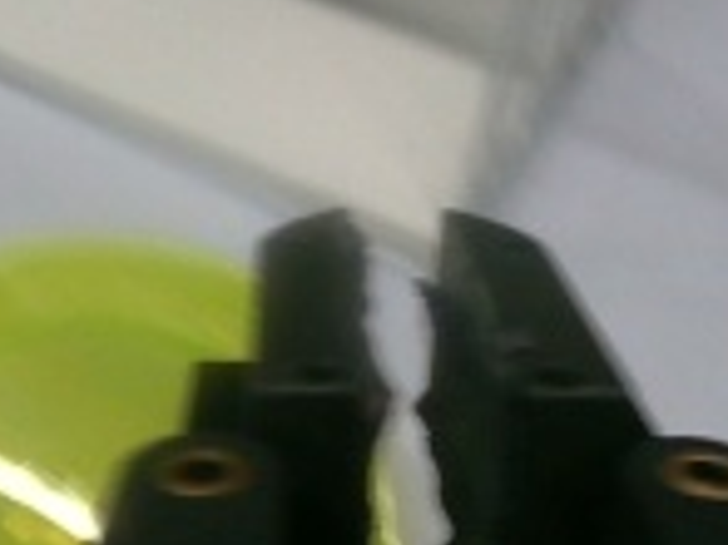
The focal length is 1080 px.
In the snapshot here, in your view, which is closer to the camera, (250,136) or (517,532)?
(517,532)

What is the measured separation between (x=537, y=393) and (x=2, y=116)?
0.280 metres

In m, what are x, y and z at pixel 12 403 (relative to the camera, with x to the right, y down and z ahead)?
(-0.063, 0.024, 0.190)

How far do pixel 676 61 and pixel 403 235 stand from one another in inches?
5.84

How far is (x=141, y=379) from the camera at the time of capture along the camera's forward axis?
0.639 ft

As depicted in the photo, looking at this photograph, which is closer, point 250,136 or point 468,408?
point 468,408

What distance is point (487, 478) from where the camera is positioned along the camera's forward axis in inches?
3.18

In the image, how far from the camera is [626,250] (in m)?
0.315

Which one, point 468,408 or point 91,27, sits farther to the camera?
point 91,27

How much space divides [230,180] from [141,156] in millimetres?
30

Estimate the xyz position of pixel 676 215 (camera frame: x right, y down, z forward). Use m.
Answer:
(0.092, -0.017, 0.329)

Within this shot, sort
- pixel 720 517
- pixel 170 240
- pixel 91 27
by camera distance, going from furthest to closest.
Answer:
pixel 91 27 > pixel 170 240 > pixel 720 517

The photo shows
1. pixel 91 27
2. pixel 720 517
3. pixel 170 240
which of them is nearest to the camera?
pixel 720 517

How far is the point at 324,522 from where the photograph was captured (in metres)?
0.078

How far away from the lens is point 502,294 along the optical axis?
9.1 cm

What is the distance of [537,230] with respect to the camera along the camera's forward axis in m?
0.315

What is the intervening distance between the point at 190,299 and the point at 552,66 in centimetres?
19.3

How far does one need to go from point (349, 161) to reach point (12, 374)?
0.139m

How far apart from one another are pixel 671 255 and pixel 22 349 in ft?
0.641

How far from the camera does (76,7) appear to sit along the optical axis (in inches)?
13.54

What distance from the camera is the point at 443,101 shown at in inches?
13.06

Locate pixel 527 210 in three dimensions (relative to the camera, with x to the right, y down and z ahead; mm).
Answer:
(48, -18, 322)

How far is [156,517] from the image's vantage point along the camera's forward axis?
0.222 ft
